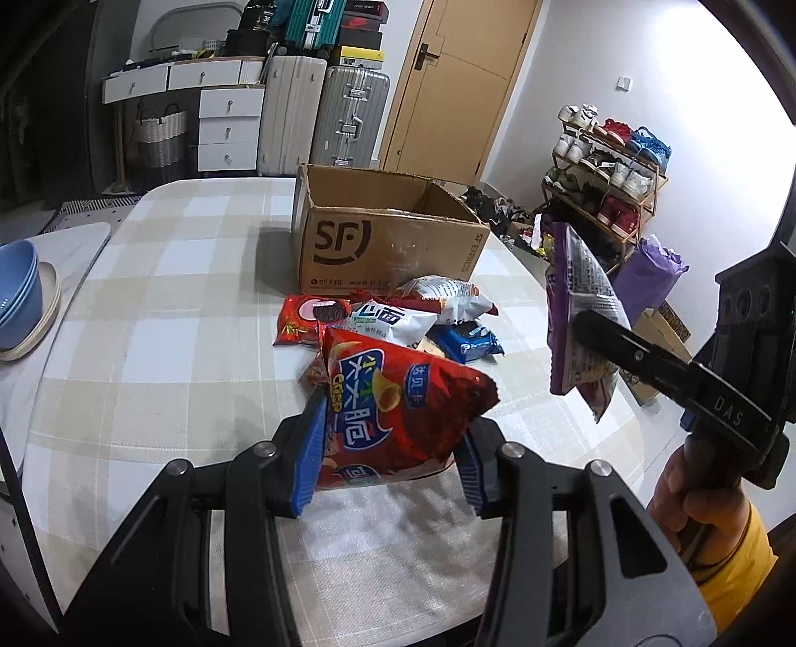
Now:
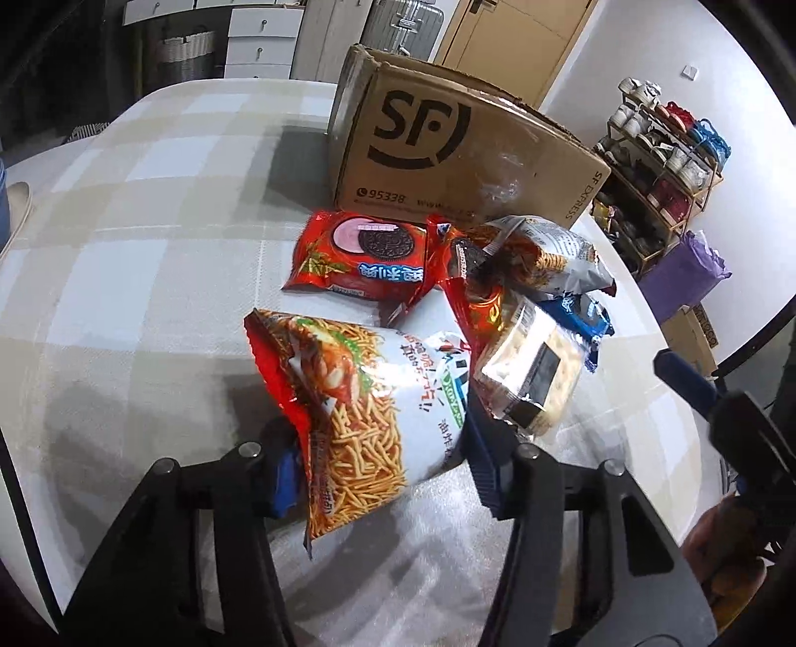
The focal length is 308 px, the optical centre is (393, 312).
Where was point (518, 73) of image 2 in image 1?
[464, 124]
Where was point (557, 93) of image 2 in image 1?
[506, 131]
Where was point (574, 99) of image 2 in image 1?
[520, 138]
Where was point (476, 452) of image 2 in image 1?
on the gripper
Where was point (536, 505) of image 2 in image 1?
on the gripper
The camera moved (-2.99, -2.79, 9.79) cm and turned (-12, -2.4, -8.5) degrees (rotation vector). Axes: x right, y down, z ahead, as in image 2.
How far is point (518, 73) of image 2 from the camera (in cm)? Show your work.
Match in image 1: (464, 124)
Lens distortion: too large to triangulate
Depth ≈ 165.1 cm
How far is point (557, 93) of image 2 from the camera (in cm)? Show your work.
Match in image 1: (506, 131)
Lens distortion: too large to triangulate
Depth ≈ 174.3 cm
